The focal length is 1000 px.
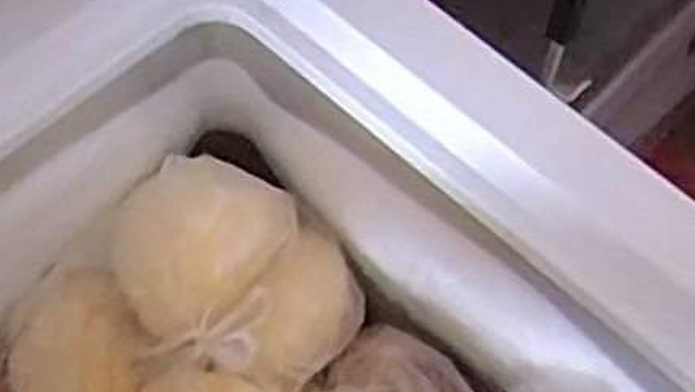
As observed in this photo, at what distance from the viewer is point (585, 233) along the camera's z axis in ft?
1.519

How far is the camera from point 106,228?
604 millimetres

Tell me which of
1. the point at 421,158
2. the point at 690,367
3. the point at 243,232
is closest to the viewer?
the point at 690,367

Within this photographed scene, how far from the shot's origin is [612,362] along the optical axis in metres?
0.488

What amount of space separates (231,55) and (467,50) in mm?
145

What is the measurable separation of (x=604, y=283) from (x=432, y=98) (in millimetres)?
122

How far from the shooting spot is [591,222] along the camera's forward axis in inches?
18.13

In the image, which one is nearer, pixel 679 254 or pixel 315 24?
pixel 679 254

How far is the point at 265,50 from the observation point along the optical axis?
546 mm

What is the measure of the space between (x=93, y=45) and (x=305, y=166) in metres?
0.138

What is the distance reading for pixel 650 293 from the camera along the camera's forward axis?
1.498 ft

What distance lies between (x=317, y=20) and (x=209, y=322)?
17.3cm

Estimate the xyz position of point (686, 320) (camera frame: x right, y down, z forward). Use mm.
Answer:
(153, 56, 453)

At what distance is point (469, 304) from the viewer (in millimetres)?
542

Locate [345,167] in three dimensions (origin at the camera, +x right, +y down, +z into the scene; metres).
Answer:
(-0.001, -0.016, 0.567)

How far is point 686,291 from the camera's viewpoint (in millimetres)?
452

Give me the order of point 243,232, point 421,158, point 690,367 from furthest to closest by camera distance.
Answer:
point 243,232 → point 421,158 → point 690,367

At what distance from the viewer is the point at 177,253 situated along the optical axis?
0.554 metres

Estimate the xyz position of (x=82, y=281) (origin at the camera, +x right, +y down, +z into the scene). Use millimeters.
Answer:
(-151, 49, 570)

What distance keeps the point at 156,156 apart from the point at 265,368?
0.472 feet

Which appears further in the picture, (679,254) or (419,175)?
(419,175)

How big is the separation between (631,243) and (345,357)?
0.658 ft
